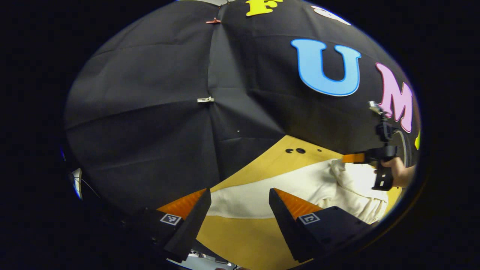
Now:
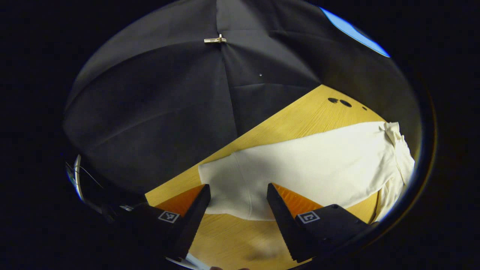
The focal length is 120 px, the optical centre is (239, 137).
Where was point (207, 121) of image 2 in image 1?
[195, 165]
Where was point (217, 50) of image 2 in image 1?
[206, 108]
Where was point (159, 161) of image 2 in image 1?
[156, 192]
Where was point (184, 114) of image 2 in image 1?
[179, 159]
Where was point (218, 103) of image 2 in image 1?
[205, 152]
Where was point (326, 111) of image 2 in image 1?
[281, 161]
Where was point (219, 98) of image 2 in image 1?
[205, 148]
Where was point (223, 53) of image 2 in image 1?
[210, 112]
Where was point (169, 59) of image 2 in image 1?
[171, 115]
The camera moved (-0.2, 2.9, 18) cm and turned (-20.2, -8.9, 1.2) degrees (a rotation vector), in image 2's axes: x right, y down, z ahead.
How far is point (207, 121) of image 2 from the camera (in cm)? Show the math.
In image 1: (195, 165)
Lens distortion: too large to triangulate
Estimated depth: about 51.4 cm
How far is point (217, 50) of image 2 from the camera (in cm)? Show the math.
In image 1: (206, 108)
Lens distortion: too large to triangulate
Estimated depth: about 36.0 cm
